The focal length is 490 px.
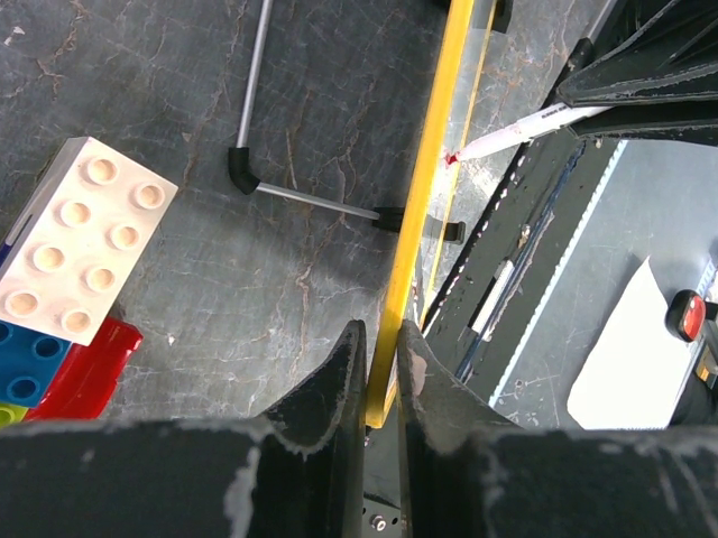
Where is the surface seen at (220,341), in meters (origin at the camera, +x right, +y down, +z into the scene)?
(-0.078, 0.041, 0.280)

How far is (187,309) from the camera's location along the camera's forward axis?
0.27m

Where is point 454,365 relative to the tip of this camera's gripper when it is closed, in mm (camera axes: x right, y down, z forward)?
(74, 62, 255)

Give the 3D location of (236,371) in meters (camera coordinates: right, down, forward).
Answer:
(-0.072, 0.060, 0.289)

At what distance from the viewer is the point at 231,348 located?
0.28 meters

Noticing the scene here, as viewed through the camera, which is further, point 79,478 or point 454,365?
point 454,365

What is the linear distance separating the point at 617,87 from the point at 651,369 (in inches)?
23.24

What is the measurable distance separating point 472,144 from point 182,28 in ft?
0.49

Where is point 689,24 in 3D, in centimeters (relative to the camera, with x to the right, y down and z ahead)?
(12.4, -9.2, 17.4)

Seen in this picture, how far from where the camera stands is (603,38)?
1.431 ft

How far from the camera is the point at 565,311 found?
1.591ft

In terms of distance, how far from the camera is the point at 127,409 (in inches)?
10.16

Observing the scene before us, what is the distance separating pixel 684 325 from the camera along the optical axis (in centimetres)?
62.8

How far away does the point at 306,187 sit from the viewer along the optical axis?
0.959 feet

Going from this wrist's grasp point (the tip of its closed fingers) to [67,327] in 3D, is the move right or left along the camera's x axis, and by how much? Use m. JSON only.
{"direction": "left", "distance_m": 0.102}

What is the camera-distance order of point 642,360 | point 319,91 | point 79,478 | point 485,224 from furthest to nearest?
point 642,360 > point 485,224 > point 319,91 > point 79,478

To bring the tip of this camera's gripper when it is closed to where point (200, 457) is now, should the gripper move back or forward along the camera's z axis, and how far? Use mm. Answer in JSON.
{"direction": "back", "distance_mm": 115}

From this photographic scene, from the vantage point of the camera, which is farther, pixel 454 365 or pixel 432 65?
pixel 454 365

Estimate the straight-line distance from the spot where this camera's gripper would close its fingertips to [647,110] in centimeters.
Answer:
13.4

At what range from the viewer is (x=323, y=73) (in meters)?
0.28

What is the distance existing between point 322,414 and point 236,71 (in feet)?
0.73

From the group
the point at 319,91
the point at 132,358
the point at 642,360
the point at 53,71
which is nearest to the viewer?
the point at 53,71

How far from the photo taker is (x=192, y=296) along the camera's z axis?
266 millimetres

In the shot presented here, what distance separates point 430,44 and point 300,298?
191mm

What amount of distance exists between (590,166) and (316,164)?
0.30m

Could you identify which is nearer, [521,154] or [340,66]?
[340,66]
